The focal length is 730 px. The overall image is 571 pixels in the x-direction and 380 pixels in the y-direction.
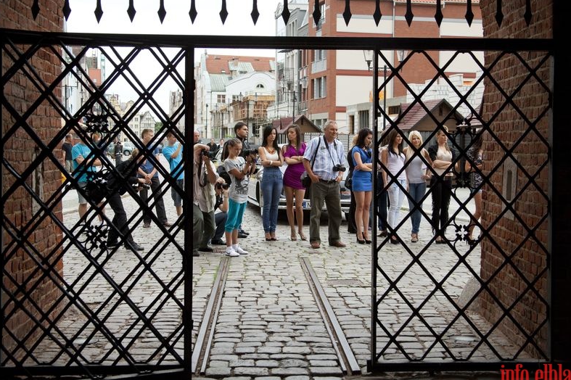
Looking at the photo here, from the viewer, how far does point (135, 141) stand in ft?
17.0

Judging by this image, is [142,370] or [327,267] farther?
[327,267]

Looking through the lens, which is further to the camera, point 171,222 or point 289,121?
point 289,121

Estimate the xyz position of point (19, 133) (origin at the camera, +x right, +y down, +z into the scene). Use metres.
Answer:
(-2.06, -0.44, 5.68)

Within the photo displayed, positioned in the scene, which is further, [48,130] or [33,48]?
[48,130]

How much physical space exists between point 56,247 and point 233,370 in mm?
1531

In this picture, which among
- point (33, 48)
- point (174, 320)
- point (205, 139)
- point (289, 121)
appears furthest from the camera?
point (205, 139)

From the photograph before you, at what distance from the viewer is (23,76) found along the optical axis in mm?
5661

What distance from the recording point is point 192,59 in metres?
4.97

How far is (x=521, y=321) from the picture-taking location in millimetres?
5965

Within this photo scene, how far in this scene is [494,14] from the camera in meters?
6.44

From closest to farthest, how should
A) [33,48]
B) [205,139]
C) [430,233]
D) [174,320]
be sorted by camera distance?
1. [33,48]
2. [174,320]
3. [430,233]
4. [205,139]

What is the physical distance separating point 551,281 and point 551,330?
0.36 metres

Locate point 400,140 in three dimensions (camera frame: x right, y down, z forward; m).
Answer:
(1.98, -0.86, 12.55)

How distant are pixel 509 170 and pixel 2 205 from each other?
396 cm

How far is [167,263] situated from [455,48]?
6.15m

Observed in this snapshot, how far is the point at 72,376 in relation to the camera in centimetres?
514

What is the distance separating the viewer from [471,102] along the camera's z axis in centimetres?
3085

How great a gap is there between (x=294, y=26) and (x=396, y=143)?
5952 centimetres

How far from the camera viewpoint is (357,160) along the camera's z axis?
39.0 ft

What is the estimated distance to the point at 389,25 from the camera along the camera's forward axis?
53.0 meters

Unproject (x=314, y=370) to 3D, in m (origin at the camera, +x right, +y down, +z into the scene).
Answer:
(0.21, 1.32, 5.32)

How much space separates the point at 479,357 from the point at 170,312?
308 cm
